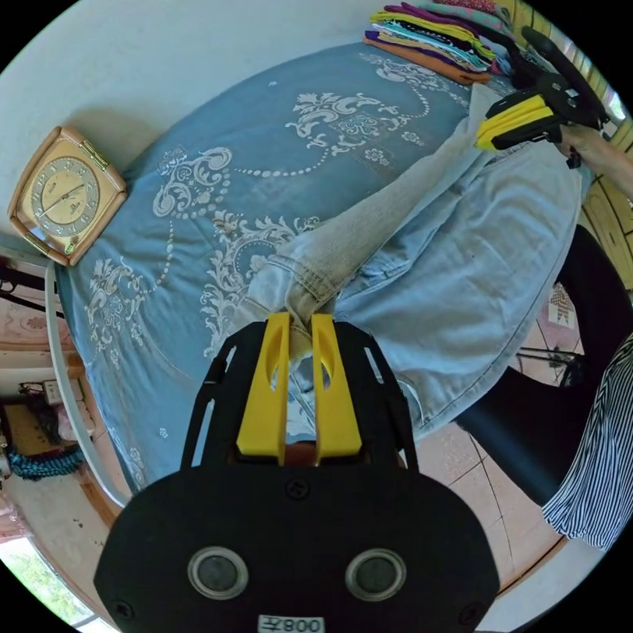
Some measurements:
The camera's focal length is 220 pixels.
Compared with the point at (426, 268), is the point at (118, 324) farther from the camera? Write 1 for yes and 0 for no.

1

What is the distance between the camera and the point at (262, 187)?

Approximately 461 mm.

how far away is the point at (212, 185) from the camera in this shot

The point at (212, 185) sits about 480 mm away.

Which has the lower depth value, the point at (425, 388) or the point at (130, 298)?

Going with the point at (425, 388).

